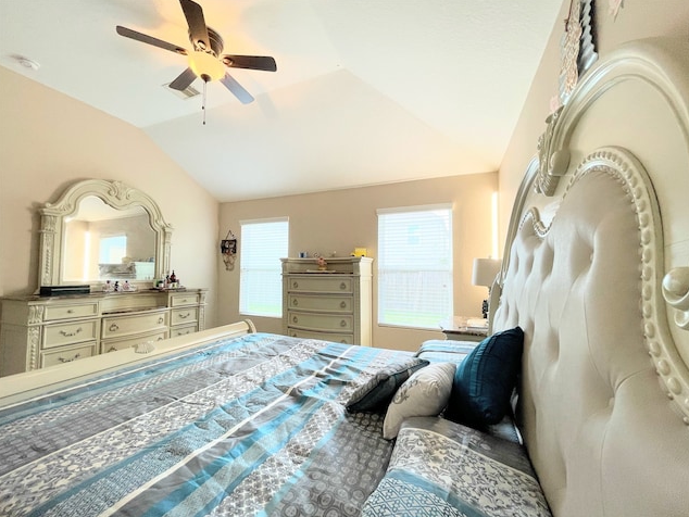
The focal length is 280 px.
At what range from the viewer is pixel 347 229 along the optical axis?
3928 mm

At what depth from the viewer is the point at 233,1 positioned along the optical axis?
1.90m

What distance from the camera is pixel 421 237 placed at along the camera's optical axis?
353 cm

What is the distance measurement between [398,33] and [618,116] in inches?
58.3

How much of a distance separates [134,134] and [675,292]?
480 centimetres

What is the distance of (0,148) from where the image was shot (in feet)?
8.56

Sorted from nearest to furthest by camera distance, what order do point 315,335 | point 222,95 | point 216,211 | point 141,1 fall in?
1. point 141,1
2. point 222,95
3. point 315,335
4. point 216,211

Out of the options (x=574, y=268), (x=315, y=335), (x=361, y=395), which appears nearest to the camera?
(x=574, y=268)

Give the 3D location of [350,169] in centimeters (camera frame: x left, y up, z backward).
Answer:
(-8, 114, -364)

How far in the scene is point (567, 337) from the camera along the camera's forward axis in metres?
0.69

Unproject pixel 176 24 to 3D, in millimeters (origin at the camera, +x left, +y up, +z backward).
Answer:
(1258, 1755, -2116)

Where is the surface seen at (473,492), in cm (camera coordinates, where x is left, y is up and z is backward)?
(-29, -53, -65)

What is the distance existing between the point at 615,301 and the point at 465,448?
553mm

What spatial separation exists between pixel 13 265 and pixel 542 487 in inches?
165

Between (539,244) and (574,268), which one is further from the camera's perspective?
(539,244)

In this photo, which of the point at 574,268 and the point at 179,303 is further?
the point at 179,303

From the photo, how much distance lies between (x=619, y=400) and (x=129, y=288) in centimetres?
436

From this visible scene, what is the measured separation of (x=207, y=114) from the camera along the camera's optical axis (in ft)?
10.5

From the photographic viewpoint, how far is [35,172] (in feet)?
9.23

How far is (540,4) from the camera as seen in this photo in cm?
127

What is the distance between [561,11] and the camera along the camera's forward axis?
1.24m

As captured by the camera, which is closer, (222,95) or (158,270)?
(222,95)

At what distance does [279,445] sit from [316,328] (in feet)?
8.47
